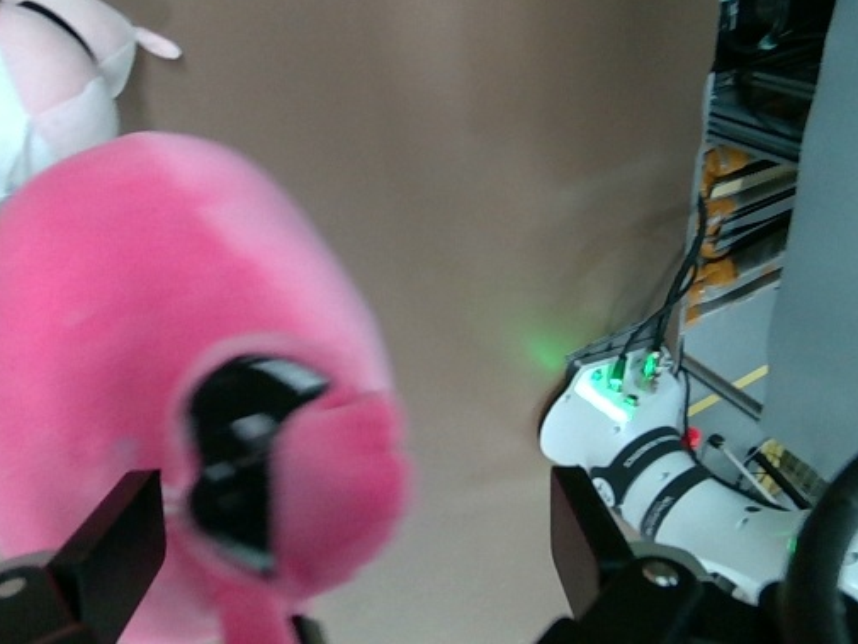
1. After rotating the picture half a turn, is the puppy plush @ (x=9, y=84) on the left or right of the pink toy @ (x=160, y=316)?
Right.
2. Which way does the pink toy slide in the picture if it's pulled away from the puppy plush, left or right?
Right.
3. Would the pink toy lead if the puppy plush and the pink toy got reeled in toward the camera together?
Yes.
